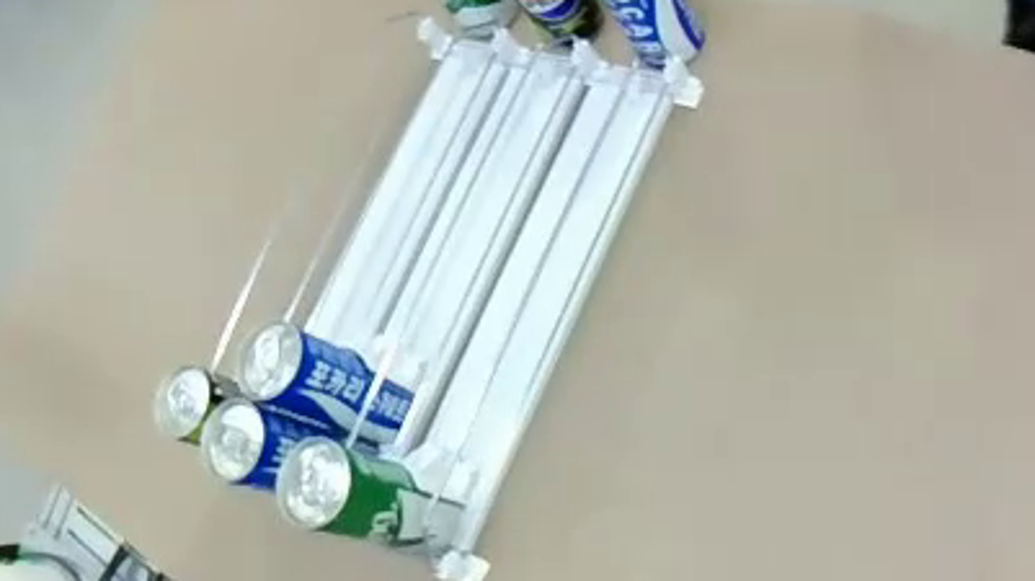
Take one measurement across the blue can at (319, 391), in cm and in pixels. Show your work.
Physical size ≈ 5.0 cm
Endpoints: (307, 420), (340, 347)
Size in pixels = √((340 − 307)² + (420 − 347)²) = 80 px
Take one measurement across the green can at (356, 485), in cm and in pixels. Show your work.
Physical size ≈ 4.7 cm
Endpoints: (346, 536), (363, 455)
Size in pixels = √((363 − 346)² + (536 − 455)²) = 83 px
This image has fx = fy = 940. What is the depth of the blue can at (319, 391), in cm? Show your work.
Depth = focal length × physical size ÷ size in pixels = 940 × 5.0 ÷ 80 = 58.8 cm
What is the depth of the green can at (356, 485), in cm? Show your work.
Depth = focal length × physical size ÷ size in pixels = 940 × 4.7 ÷ 83 = 53.2 cm
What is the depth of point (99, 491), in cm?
80.3
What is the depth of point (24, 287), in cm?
94.6
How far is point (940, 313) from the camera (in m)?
0.52
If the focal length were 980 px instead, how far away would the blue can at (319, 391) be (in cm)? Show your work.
Depth = focal length × physical size ÷ size in pixels = 980 × 5.0 ÷ 80 = 61.2 cm
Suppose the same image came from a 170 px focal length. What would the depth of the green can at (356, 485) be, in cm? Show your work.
Depth = focal length × physical size ÷ size in pixels = 170 × 4.7 ÷ 83 = 9.6 cm
